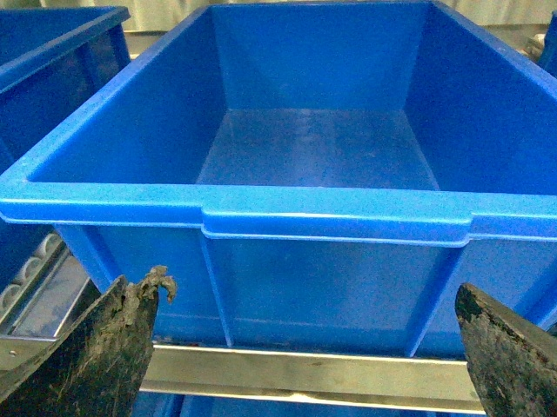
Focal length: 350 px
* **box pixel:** (261,213)
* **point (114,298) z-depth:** 8.4 cm
